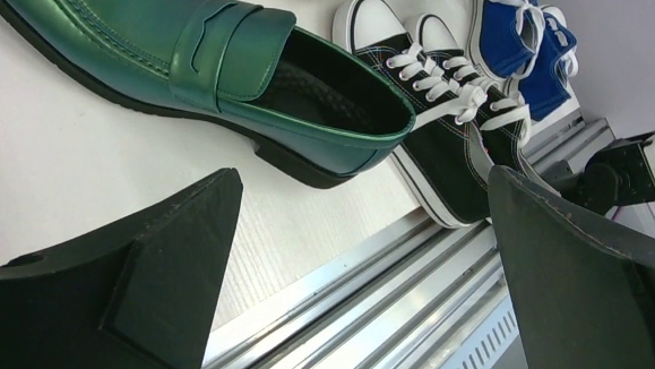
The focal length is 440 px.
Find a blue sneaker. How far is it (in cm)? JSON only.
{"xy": [508, 19], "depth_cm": 56.2}
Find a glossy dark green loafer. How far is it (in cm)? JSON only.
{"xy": [162, 46], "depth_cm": 26.7}
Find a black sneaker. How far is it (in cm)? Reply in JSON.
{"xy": [442, 160], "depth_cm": 41.3}
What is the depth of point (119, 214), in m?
0.281
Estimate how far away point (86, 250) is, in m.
0.079
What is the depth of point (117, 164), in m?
0.289
